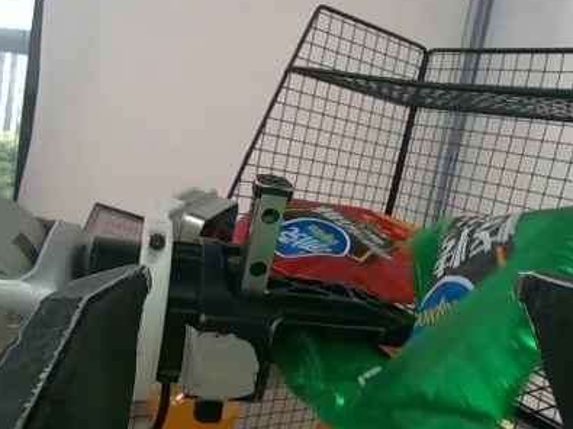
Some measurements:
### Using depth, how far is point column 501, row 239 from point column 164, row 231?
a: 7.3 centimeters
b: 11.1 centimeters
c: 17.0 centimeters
b

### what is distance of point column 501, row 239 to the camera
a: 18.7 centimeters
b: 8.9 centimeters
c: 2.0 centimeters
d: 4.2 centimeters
a

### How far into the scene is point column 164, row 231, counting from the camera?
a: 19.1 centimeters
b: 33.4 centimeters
a

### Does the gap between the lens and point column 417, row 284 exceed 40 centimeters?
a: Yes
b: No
b

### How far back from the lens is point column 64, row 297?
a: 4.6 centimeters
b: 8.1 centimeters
b

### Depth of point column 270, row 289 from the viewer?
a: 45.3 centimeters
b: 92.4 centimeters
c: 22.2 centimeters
c

